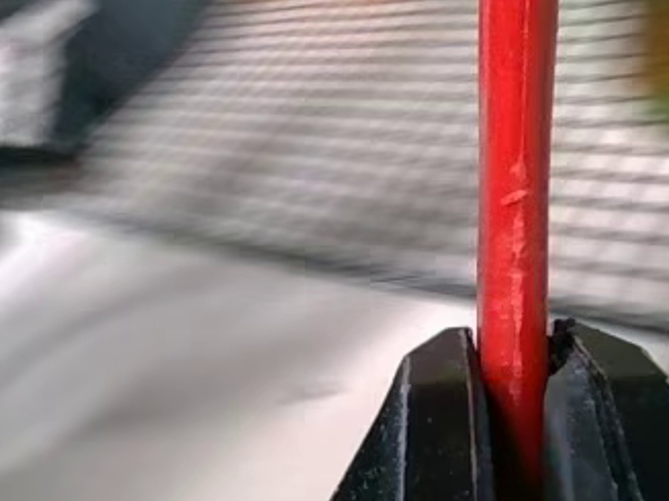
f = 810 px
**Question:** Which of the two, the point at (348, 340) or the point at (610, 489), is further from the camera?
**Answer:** the point at (348, 340)

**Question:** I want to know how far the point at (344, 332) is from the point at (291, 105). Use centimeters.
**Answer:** about 15.6 cm

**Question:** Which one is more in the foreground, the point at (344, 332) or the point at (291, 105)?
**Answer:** the point at (344, 332)

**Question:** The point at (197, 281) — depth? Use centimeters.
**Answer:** about 29.6 cm

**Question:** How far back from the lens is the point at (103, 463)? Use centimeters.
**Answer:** about 24.8 cm

